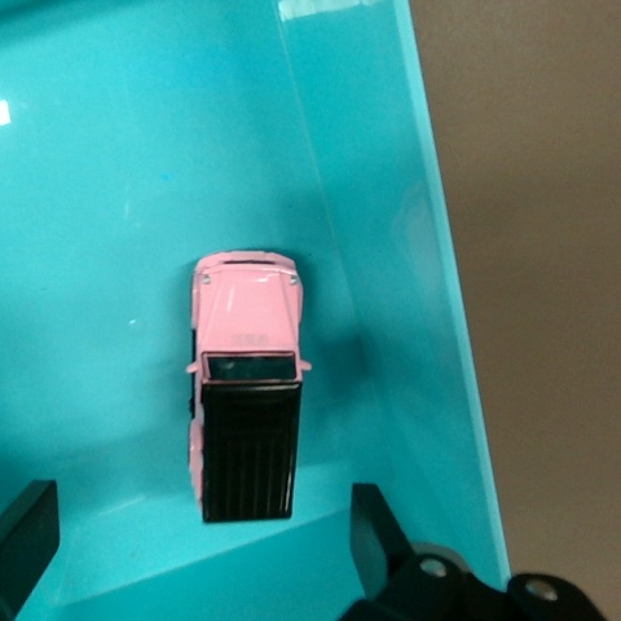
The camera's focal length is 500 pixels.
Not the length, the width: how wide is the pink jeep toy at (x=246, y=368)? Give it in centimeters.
4.7 centimeters
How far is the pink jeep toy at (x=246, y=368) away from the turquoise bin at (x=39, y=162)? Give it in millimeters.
131 millimeters
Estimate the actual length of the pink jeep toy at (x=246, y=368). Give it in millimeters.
125 millimeters
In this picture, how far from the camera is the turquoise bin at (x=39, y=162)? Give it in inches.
8.8 inches
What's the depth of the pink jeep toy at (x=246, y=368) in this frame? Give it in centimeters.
22.3 centimeters
